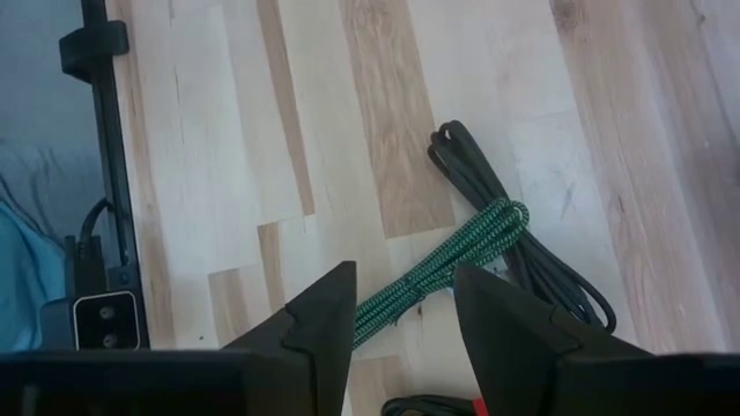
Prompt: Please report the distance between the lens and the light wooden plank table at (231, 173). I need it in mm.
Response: 270 millimetres

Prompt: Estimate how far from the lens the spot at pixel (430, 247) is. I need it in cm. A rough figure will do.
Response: 24 centimetres

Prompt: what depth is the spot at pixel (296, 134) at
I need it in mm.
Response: 264 millimetres

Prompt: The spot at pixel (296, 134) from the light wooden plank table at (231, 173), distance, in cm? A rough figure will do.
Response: 6 centimetres

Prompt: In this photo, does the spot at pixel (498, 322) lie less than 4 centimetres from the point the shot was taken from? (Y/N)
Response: N

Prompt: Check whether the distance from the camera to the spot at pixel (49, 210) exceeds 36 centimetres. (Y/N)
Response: Y

